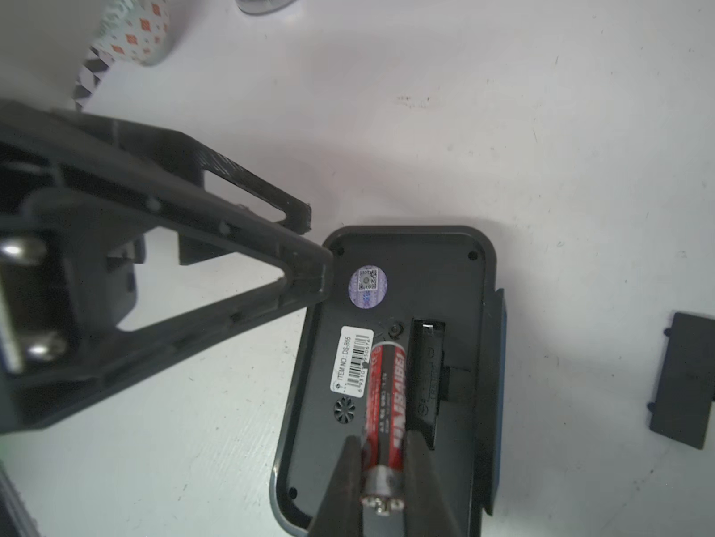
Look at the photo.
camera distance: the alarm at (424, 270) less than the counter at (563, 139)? yes
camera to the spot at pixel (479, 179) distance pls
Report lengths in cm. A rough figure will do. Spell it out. twenty-one centimetres
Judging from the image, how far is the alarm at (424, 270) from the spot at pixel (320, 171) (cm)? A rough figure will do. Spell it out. fourteen centimetres
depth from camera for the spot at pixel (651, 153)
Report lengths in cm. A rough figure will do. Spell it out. eighteen centimetres
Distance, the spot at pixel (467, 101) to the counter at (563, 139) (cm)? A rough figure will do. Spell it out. seven centimetres
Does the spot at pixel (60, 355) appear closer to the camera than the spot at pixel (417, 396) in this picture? yes
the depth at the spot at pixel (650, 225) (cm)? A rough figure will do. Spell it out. seventeen centimetres
